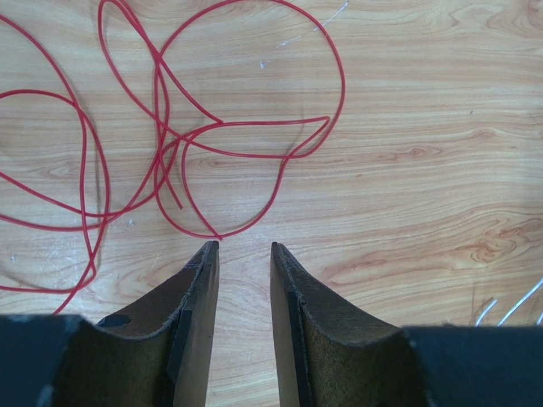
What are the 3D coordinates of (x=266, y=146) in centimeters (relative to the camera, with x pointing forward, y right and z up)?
(23.3, -0.4, 3.6)

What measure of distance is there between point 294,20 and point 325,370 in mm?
227

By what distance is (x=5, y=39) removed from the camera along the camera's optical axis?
7.08 inches

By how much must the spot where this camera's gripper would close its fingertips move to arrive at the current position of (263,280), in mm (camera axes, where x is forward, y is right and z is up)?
(94, 6, -31)

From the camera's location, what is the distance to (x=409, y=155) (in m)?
0.27

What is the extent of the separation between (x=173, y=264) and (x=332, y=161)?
12.3 centimetres

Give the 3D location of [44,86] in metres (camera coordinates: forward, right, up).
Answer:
(0.188, -0.122, 0.063)

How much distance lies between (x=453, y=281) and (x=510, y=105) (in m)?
0.14

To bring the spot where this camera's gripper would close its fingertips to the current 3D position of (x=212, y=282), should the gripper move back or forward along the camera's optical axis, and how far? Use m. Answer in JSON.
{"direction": "back", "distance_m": 0.036}

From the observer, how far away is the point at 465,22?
0.27 meters

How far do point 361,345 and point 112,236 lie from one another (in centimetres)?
19.5

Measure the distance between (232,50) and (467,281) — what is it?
0.25m

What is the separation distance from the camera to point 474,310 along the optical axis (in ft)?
1.01

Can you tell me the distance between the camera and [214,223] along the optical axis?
0.747 feet

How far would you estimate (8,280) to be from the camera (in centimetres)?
19.2

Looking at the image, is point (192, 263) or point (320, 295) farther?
point (192, 263)

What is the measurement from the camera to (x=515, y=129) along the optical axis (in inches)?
11.79

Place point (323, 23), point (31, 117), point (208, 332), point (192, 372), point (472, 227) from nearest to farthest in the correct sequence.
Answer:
1. point (192, 372)
2. point (208, 332)
3. point (31, 117)
4. point (323, 23)
5. point (472, 227)

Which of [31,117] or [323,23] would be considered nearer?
[31,117]

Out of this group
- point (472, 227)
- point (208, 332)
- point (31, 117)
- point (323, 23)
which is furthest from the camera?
point (472, 227)

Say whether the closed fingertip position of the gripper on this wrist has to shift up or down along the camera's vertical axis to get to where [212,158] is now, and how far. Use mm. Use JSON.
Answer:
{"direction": "up", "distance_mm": 48}

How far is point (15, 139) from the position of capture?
0.19 metres

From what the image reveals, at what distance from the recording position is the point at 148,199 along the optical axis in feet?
0.70

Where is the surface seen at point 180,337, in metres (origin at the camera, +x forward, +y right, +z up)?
(0.064, -0.016, -0.024)

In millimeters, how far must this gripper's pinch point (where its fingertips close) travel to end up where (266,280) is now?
100

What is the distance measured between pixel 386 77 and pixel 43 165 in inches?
8.76

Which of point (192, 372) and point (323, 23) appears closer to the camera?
point (192, 372)
